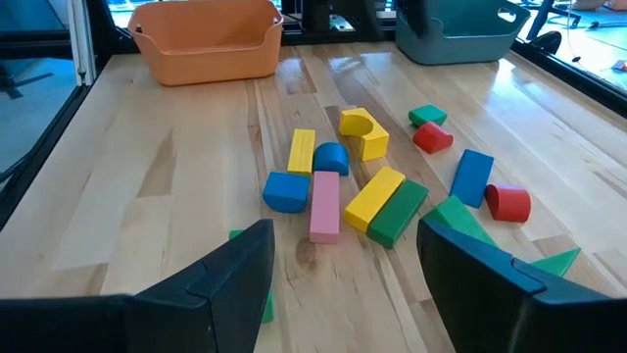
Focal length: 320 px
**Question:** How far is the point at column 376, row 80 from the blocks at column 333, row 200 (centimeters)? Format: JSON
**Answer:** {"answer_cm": 27.8}

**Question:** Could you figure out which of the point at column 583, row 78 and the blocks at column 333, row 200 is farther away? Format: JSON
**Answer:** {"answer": "point at column 583, row 78"}

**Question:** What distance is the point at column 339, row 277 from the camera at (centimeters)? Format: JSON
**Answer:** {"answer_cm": 24.8}

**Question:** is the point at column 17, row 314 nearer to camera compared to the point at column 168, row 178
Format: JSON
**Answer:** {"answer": true}

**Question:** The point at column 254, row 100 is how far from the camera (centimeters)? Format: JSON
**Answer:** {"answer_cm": 43.8}

